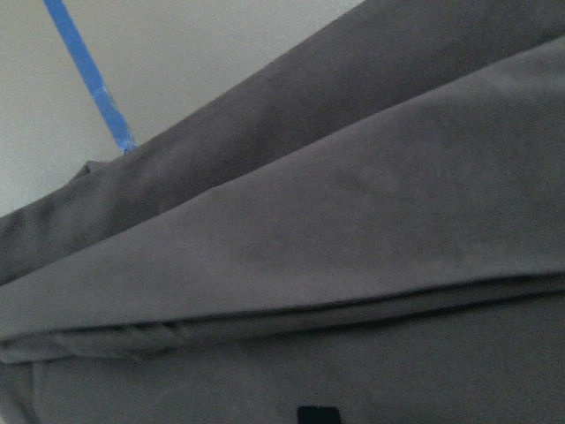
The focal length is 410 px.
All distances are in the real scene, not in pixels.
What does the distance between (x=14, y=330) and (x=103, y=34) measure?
146 millimetres

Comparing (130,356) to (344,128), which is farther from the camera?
(130,356)

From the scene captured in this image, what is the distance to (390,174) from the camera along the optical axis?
154 millimetres

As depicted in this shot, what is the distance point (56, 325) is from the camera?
173mm

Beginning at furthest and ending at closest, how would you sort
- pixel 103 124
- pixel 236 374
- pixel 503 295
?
pixel 103 124, pixel 236 374, pixel 503 295

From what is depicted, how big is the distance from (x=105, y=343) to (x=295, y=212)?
9.8 cm

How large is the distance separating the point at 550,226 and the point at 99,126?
0.200 metres

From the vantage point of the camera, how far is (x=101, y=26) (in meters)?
0.203

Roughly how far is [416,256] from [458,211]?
0.073ft

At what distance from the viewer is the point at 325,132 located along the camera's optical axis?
0.169 metres

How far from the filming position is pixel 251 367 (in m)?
0.170

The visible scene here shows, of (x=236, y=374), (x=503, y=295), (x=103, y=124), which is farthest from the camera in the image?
(x=103, y=124)

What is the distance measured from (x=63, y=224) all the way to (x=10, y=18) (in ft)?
0.393

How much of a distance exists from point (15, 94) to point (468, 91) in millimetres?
224

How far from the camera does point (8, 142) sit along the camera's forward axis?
0.723 feet

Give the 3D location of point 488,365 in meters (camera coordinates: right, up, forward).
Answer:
(0.073, -0.055, 0.144)

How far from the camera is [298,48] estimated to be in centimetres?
17.3

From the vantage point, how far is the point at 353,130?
6.21 inches

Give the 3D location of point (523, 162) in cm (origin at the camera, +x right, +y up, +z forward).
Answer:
(8.3, 1.7, 14.1)

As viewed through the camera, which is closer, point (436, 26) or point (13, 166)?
point (436, 26)

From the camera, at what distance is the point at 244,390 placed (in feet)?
0.557

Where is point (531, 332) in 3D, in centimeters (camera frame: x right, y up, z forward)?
(8.5, -4.2, 14.1)
